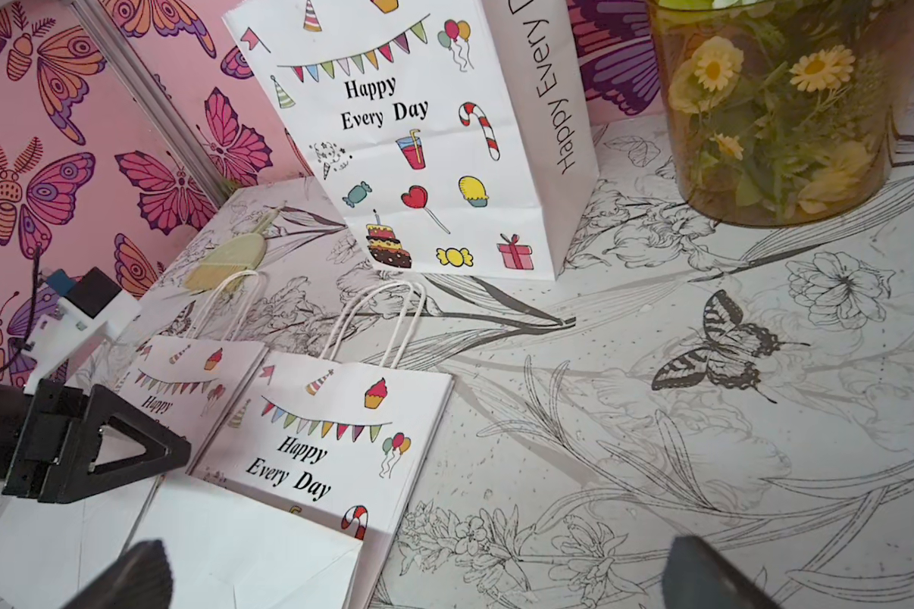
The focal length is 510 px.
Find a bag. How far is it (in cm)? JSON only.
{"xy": [374, 46], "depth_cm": 36.6}
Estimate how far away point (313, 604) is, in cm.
32.7
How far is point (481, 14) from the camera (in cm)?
32.0
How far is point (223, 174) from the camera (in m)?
0.941
